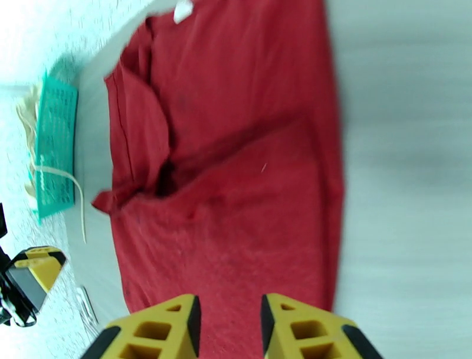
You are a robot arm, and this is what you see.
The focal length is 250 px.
Question: How far in front of the tool tip does the shirt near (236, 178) sit along the approach axis, ignoring sideways offset? (in cm)
Answer: 11.3 cm

Question: How far across, left or right, is the shirt from the jaws? (in cm)
Answer: left 0.2 cm

